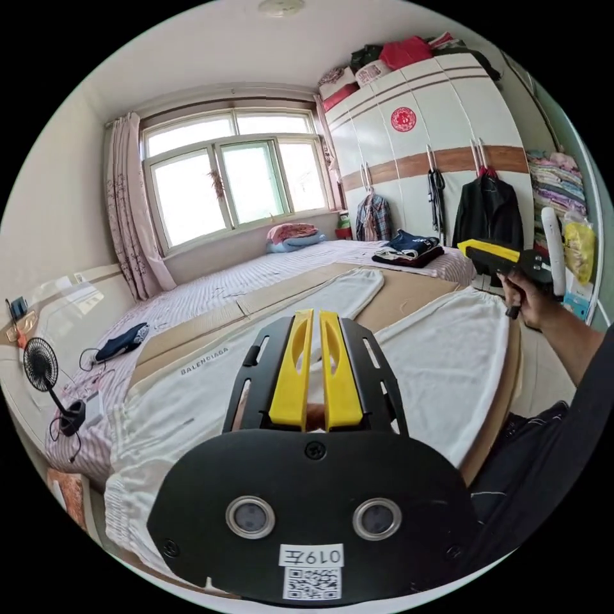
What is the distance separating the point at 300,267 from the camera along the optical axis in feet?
5.122

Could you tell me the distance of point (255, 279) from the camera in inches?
60.59

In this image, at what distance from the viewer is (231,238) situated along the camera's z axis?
2600 mm

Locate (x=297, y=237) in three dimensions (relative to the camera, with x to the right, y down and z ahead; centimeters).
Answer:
(-16.7, -105.7, 248.1)

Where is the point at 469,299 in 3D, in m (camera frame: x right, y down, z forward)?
(0.577, -0.043, 0.499)

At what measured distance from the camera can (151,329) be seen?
1.011 m

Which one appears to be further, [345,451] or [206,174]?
[206,174]

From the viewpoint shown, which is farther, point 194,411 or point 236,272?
point 236,272

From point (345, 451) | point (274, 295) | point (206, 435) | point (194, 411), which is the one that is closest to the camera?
point (345, 451)

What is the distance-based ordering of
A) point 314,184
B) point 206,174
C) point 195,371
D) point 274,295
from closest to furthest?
point 195,371 < point 274,295 < point 206,174 < point 314,184

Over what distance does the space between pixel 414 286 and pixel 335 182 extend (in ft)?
11.658

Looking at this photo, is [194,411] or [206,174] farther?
[206,174]

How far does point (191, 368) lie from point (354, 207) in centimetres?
347.5

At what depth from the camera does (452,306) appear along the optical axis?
50.3cm

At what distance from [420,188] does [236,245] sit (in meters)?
2.848

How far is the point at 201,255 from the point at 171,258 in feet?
1.578

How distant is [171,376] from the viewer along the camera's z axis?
46.3 centimetres

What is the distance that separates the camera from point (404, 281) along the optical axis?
31.27 inches

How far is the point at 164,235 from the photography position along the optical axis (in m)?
2.235

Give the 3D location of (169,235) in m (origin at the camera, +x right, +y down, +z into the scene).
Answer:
(-2.349, -1.268, 2.320)

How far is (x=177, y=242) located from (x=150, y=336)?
235.5cm

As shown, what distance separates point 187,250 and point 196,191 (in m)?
1.099

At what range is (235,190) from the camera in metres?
2.617
